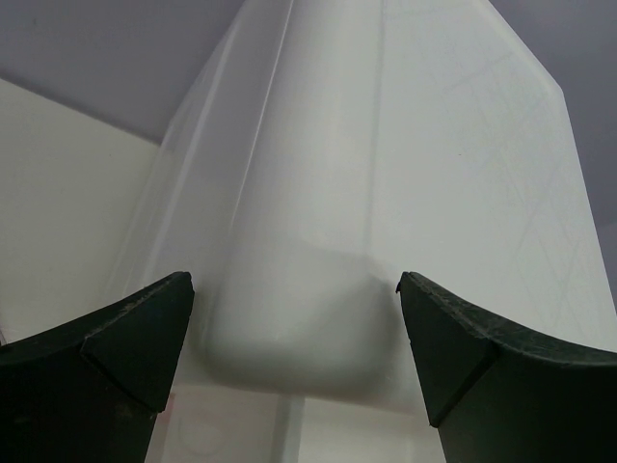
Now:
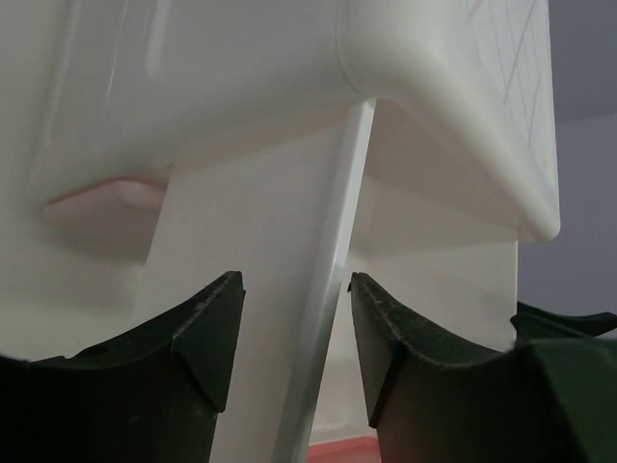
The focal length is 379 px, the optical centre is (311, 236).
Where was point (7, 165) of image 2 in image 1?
hidden
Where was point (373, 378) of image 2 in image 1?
on the gripper
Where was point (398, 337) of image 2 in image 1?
on the gripper
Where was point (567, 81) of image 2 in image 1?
out of view
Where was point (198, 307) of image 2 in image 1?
on the gripper
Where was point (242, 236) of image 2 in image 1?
out of view
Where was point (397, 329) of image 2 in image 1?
on the gripper
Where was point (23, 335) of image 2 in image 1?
out of view
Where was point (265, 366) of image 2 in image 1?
out of view
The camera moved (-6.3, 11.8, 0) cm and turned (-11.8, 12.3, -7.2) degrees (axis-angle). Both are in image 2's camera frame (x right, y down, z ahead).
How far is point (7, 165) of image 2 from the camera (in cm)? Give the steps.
Same point in image 1: hidden, so can't triangulate
Depth by eye ~ 41.9 cm
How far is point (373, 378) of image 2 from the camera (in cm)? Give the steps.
Same point in image 1: it moves with the camera, so can't triangulate
Depth by eye ~ 9.8 cm
